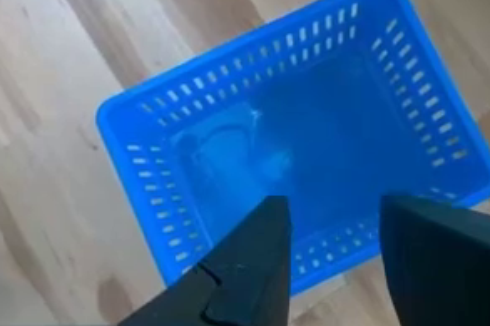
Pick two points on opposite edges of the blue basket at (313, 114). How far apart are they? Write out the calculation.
True span: about 15.3 cm
Edges: (140, 226), (449, 78)
Span in pixels = sqrt((449 - 140)^2 + (226 - 78)^2) = 343 px
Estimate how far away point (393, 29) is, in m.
0.269
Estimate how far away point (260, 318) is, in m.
0.068
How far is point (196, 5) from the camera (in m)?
0.312
